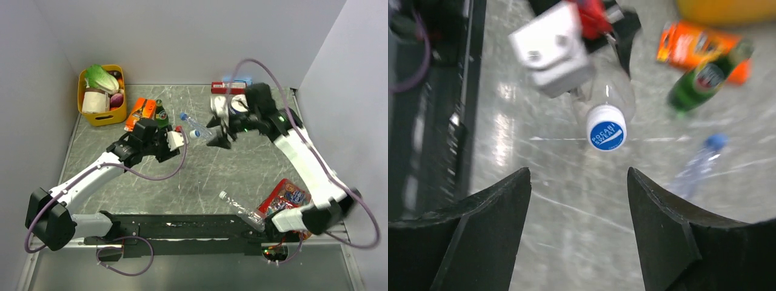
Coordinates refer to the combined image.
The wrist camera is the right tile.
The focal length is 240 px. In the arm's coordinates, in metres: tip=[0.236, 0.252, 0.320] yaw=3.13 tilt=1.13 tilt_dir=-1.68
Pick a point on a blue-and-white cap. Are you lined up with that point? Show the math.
Blue-and-white cap: at (606, 135)
Going straight down, the gripper lands at: (553, 193)
Gap right in the image ~ 0.022 m
Gap up in the image ~ 0.029 m
Image right, in the arm's axes = (cos(yaw), sin(yaw)) = (cos(3.13), sin(3.13)) = (-1.000, 0.012)
Image up, in the arm's axes = (-sin(yaw), cos(yaw)) = (-0.012, -1.000)
Move = gap right * image right + gap up * image up = 0.022 * (-1.000, 0.012) + 0.029 * (-0.012, -1.000) = (-0.022, -0.029) m
Goal = tip + move = (0.236, 0.252) + (-0.022, -0.029) = (0.214, 0.223) m
Distance to move = sqrt((-0.022)**2 + (-0.029)**2) = 0.036 m
Lined up (within 0.02 m)? 0.036 >= 0.02, so no
